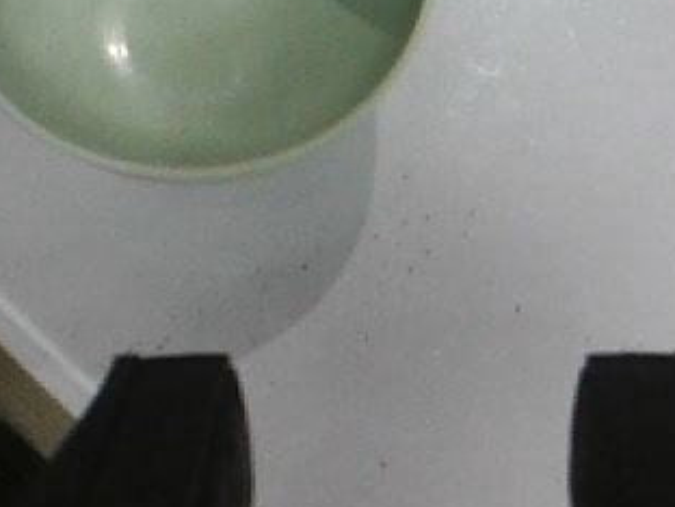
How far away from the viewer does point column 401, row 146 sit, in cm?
33.8

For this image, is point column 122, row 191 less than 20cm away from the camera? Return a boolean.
false

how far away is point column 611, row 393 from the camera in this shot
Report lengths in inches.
4.1

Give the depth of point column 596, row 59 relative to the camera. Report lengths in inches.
13.7

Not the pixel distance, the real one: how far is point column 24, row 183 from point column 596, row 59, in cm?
18.8

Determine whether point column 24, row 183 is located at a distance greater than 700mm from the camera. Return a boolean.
false

